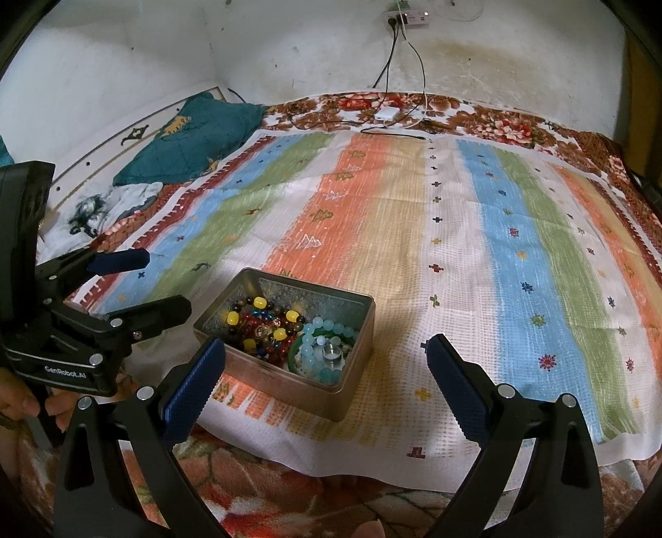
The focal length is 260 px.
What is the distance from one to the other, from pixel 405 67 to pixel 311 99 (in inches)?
17.86

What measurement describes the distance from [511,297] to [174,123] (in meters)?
1.202

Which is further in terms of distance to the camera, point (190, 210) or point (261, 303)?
point (190, 210)

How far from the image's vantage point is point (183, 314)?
0.431ft

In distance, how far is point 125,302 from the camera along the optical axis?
320 millimetres

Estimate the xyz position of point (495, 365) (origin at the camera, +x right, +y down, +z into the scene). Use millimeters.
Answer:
(166, 96, 204)

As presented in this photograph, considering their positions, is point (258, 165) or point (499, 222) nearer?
point (499, 222)

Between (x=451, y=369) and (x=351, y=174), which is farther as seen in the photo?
(x=351, y=174)

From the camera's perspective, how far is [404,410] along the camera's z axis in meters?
0.182

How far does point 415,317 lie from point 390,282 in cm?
6.1

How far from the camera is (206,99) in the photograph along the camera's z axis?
0.892 metres

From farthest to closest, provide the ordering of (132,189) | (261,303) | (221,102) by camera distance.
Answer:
1. (221,102)
2. (132,189)
3. (261,303)

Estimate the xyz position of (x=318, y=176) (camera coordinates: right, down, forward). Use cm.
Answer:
(-2.6, -19.3, 51.0)

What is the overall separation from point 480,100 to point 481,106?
5.4 cm

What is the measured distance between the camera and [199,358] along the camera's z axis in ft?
0.279

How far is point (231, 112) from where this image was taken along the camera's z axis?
0.860 m

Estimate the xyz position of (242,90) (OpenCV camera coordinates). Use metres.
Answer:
(-0.472, -0.955, 1.057)

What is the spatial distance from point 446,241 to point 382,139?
1.521 feet

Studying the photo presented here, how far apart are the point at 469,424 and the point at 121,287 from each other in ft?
1.677

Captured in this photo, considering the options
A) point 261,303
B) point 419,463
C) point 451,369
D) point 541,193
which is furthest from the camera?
point 541,193

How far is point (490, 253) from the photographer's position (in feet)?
1.038

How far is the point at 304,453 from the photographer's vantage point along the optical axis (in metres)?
0.164

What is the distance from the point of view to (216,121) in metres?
0.804
